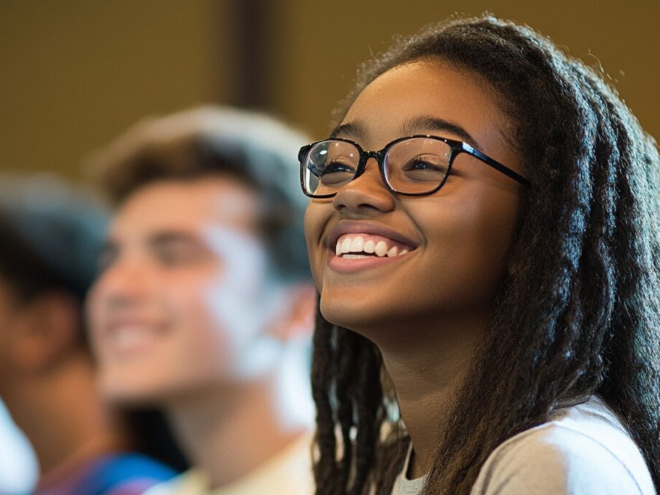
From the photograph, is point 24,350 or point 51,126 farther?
point 51,126

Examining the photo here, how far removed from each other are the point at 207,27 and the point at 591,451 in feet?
18.4

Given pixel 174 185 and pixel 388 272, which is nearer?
pixel 388 272

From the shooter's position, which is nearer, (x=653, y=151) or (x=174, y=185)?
(x=653, y=151)

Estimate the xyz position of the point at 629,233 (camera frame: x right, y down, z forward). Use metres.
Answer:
(0.35, -0.02, 2.34)

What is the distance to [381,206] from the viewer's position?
234 cm

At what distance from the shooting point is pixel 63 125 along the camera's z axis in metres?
8.05

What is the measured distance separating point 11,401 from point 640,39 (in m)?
1.87

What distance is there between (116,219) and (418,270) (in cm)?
253

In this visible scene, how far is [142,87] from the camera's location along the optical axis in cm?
777

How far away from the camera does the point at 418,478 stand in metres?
2.54

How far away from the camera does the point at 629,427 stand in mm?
2293

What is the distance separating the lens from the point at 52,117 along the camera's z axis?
317 inches

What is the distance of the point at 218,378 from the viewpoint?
4.44 metres

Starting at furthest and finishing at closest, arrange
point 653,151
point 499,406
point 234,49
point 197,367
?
point 234,49
point 197,367
point 653,151
point 499,406

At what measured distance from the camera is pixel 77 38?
7.85 m

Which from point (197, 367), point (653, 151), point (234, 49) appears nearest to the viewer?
point (653, 151)

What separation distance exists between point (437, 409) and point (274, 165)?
7.75ft

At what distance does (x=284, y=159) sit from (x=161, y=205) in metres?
0.35

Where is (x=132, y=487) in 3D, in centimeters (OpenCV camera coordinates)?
(-47, 57, 474)

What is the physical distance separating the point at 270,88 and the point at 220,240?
2.35 meters

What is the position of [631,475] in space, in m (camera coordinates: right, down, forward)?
(0.31, 0.23, 2.04)

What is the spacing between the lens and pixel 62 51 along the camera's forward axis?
7918 mm
